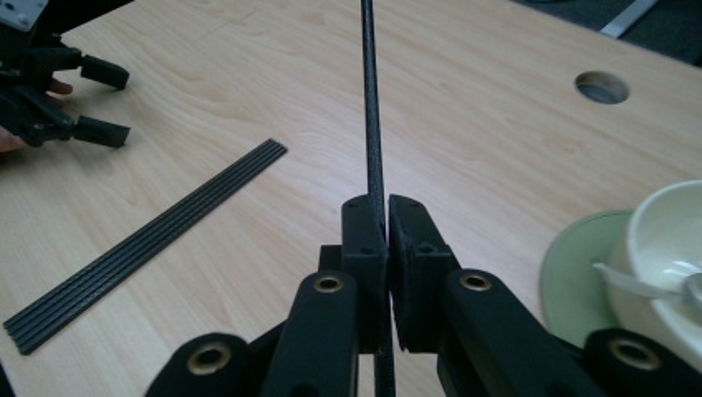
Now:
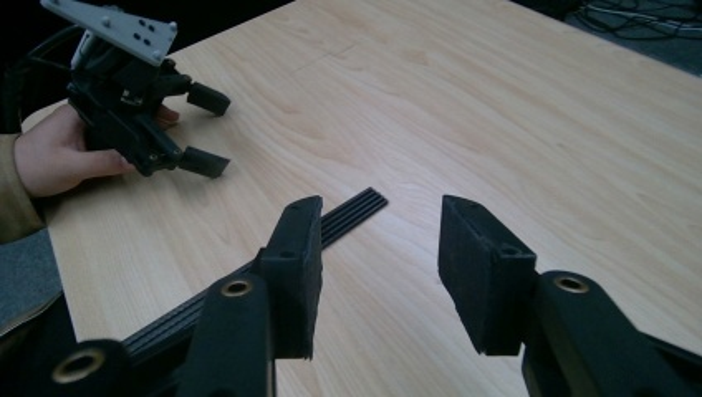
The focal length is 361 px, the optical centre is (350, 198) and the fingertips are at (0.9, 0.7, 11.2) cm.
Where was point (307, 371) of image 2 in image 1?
[213, 300]
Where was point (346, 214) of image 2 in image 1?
[248, 164]
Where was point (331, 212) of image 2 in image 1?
[234, 164]
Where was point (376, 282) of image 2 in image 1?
[277, 219]
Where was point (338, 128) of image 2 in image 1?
[240, 89]
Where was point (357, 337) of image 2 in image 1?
[260, 267]
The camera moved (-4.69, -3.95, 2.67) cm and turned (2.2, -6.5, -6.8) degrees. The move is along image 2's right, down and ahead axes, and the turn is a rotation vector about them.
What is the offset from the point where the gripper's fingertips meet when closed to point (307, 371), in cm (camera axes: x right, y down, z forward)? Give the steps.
Match in image 1: (213, 300)
Lens distortion: small
With the camera's turn undone = (213, 300) rotated by (-2.2, 6.5, 6.8) degrees = (245, 297)
Shift in y = 297 − 371 = -74 px
Pixels from centre = 297 − 198 = 99 px
Depth = (focal length × move down − pixels from centre × move ahead) / shift = (361 × (-3.95) − 99 × 2.67) / (-74) = (-1425.95 − 264.33) / (-74) = -1690.28 / (-74) = 22.8 cm
Right of the camera = (x − centre x) × depth / focal length = (307 − 350) × 22.8 / 361 = -2.7 cm
Down from the camera = (y − centre y) × depth / focal length = (371 − 198) × 22.8 / 361 = 10.9 cm
From the fingertips = (right, down, depth) − fingertips = (-2.7, 10.9, 22.8) − (0.9, 0.7, 11.2) = (-3.6, 10.2, 11.6) cm
Between the fingers? no
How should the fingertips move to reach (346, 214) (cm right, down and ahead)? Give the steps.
Match in image 1: (248, 164)
Lens distortion: small
With the camera's turn undone = (248, 164) rotated by (-2.2, 6.5, 6.8) degrees = (295, 169)
Shift in x = 295 − 346 = -51 px
Pixels from centre = 295 − 350 = -55 px
Depth = (focal length × move right − pixels from centre × move ahead) / shift = (361 × (-4.69) − (-55) × 2.67) / (-51) = (-1693.09 − (-146.85)) / (-51) = -1546.24 / (-51) = 30.3 cm
Right of the camera = (x − centre x) × depth / focal length = (346 − 350) × 30.3 / 361 = -0.3 cm
Down from the camera = (y − centre y) × depth / focal length = (214 − 198) × 30.3 / 361 = 1.3 cm
From the fingertips = (right, down, depth) − fingertips = (-0.3, 1.3, 30.3) − (0.9, 0.7, 11.2) = (-1.2, 0.6, 19.1) cm
Between the fingers? no
